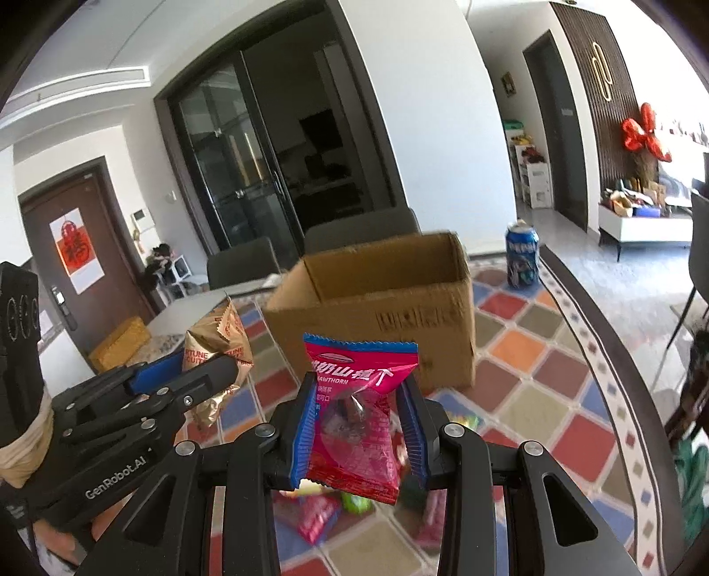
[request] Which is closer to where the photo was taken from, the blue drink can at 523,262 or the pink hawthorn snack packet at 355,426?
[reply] the pink hawthorn snack packet
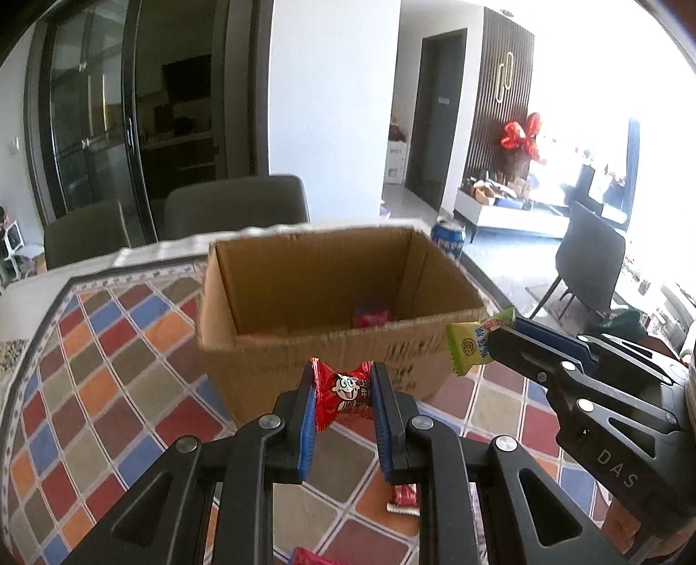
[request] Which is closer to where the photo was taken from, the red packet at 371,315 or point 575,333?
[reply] the red packet at 371,315
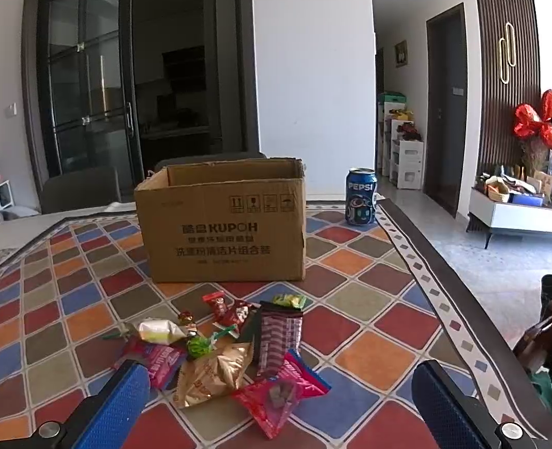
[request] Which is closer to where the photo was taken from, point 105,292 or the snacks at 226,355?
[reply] the snacks at 226,355
